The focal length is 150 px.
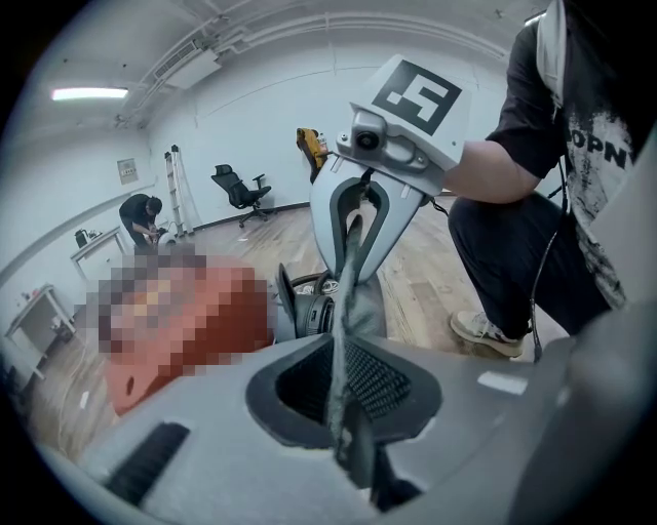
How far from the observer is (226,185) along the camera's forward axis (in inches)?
82.35

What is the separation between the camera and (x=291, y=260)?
1063 mm

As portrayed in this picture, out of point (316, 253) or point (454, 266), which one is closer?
point (454, 266)

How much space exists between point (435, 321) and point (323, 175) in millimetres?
619

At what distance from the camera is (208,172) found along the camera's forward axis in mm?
2320

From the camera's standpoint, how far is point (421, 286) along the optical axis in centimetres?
65.8

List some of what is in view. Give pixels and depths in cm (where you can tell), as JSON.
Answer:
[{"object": "office chair", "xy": [241, 190], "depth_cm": 212.4}, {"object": "crouching person", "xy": [140, 217]}]

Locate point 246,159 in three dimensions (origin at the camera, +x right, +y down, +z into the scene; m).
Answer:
(-1.506, -1.734, 2.215)

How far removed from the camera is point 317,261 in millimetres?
1000

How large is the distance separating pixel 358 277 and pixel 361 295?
0.64 inches

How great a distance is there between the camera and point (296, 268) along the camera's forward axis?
97.4 cm

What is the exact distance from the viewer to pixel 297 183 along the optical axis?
242.2 cm

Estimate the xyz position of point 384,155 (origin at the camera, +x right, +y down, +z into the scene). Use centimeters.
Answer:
(4.2, -8.6, 11.1)

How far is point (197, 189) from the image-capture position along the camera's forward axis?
2488mm

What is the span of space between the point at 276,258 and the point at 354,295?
3.559 feet

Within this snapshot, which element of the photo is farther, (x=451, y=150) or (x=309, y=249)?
(x=309, y=249)

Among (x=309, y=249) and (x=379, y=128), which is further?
(x=309, y=249)

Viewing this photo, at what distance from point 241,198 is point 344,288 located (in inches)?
104.38
